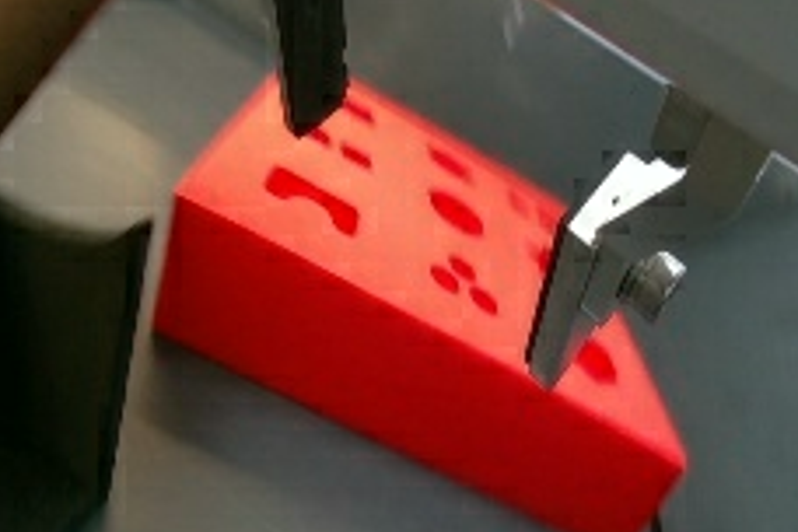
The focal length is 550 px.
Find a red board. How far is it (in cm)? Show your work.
Position in the image: (376, 271)
Edge pixels: (189, 172), (662, 409)
Span in pixels = sqrt((662 - 189)^2 + (409 - 172)^2) = 529 px
Actual span ≈ 22.7 cm
Distance = focal length * actual span / span in pixels = 550 * 22.7 / 529 = 23.6 cm
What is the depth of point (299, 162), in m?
0.265
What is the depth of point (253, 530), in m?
0.183
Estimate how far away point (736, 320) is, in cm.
38.5
